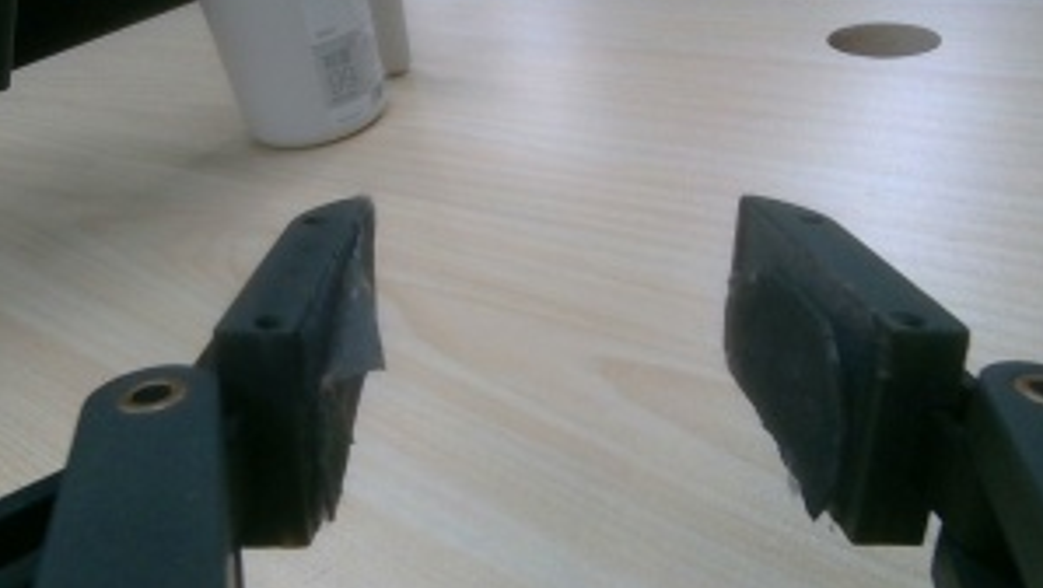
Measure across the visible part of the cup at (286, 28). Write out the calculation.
True size ≈ 6.7 cm
Endpoints: (220, 44), (370, 10)
Size in pixels = sqrt((370 - 220)^2 + (44 - 10)^2) = 154 px
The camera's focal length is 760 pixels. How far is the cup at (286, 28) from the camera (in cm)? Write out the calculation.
Depth = focal length * true size / size in pixels = 760 * 6.7 / 154 = 33.1 cm
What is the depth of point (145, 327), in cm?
25.0
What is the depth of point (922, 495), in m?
0.07
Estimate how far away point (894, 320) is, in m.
0.07
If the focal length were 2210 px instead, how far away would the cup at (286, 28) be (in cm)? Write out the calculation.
Depth = focal length * true size / size in pixels = 2210 * 6.7 / 154 = 96.1 cm
